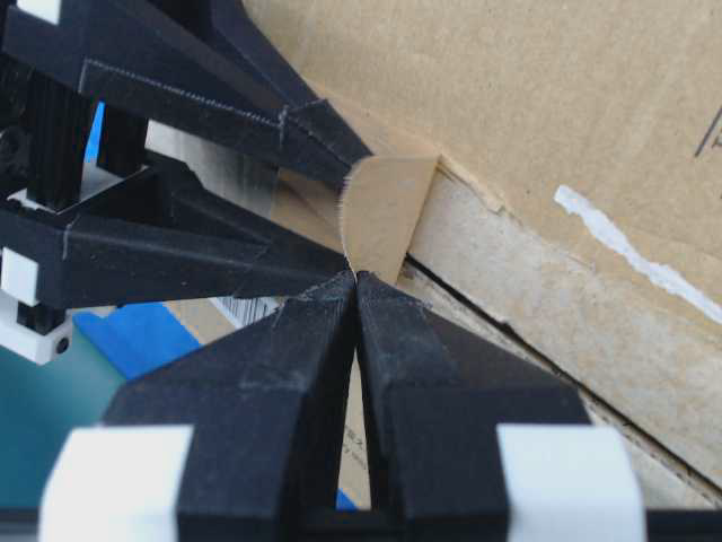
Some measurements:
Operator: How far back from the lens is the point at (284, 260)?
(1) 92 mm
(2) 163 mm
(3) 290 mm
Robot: (2) 163 mm
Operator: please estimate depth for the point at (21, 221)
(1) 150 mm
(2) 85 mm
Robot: (1) 150 mm
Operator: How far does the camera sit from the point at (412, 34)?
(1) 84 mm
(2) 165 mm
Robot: (2) 165 mm
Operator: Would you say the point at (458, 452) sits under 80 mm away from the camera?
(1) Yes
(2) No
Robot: (1) Yes
